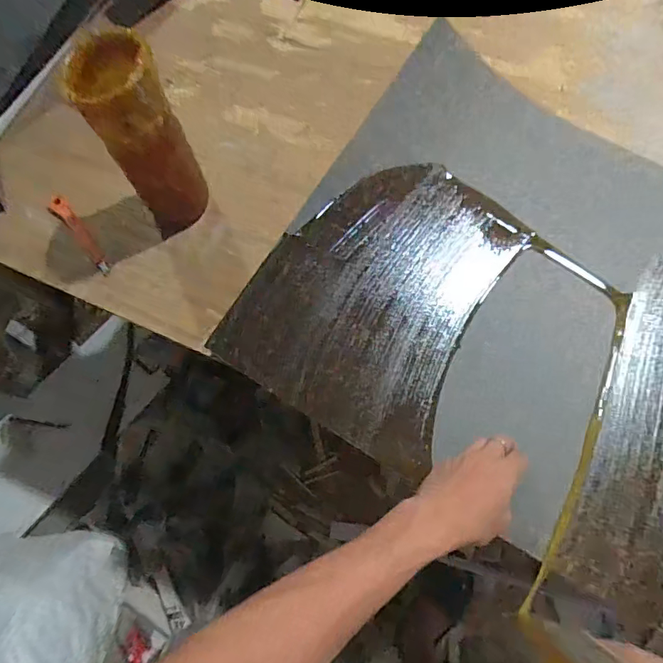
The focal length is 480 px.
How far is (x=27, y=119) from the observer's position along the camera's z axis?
72.0 cm

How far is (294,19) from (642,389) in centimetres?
73.3

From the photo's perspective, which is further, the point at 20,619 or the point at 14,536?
the point at 14,536

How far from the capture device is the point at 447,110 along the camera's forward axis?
0.624 m

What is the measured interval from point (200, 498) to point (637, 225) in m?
1.163

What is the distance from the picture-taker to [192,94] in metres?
0.719

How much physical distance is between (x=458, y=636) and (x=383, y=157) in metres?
1.129

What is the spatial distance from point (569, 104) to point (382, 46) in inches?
11.75

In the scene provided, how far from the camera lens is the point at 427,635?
1.149m

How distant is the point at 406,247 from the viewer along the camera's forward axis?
0.593m

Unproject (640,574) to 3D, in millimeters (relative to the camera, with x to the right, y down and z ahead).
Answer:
(296, 232, 456)

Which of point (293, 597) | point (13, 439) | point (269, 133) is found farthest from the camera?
point (13, 439)

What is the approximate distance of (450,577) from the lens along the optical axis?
1181 millimetres

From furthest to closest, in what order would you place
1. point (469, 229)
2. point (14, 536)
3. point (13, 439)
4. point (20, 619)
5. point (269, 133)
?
point (13, 439), point (14, 536), point (20, 619), point (269, 133), point (469, 229)

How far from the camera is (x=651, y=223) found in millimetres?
611

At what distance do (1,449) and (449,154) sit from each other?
1457 millimetres

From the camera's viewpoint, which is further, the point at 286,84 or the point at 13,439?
the point at 13,439

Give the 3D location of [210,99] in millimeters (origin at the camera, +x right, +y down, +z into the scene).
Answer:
(-179, -345, 710)

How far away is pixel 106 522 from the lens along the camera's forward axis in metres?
1.257

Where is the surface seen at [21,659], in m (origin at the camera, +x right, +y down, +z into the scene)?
(-0.667, 0.707, 1.029)

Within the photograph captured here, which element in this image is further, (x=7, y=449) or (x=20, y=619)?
(x=7, y=449)

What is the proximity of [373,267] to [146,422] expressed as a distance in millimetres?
970

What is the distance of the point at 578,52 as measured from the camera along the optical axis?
0.753 meters
